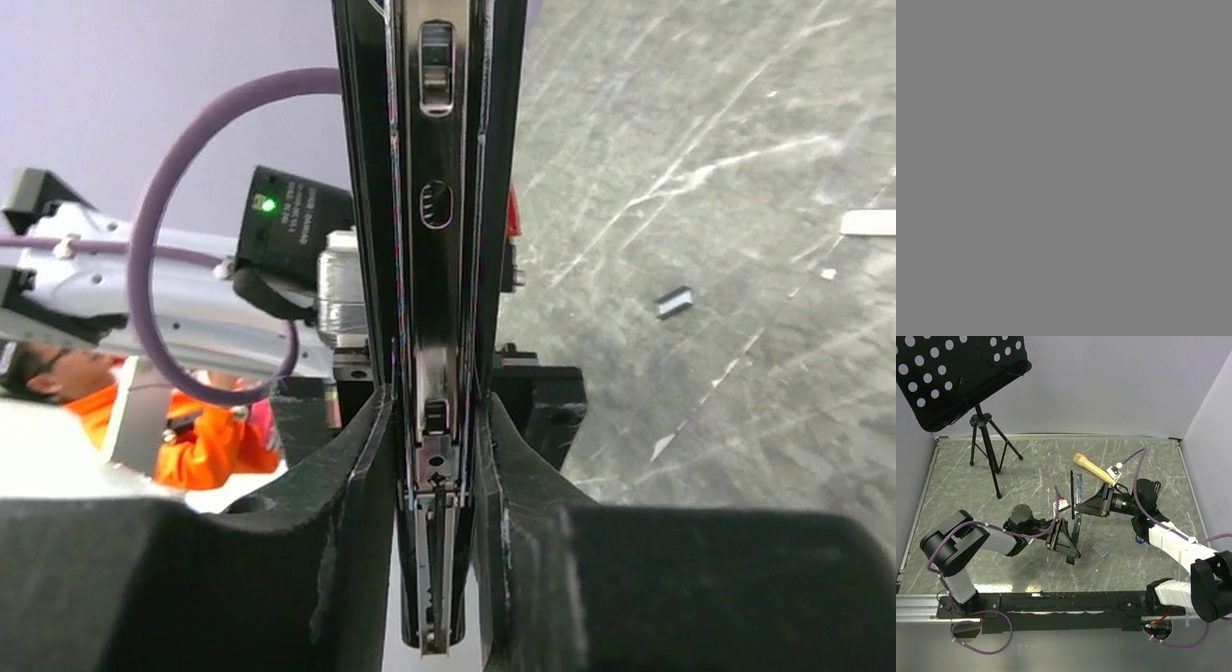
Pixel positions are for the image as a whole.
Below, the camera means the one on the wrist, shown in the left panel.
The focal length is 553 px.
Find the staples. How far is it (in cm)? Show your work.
Pixel: (675, 300)
Edges: (656, 311), (692, 292)
Size in the image = √((692 − 656)² + (311 − 292)²) = 41 px
Actual size ≈ 2.8 cm
Distance from the camera = focal length × actual size ÷ size in the image = 553 × 2.8 ÷ 41 = 37.8 cm
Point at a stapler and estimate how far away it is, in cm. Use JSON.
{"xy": [441, 280], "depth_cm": 11.4}
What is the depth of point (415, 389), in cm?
12.9
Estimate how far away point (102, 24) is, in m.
0.588
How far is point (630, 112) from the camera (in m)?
0.454
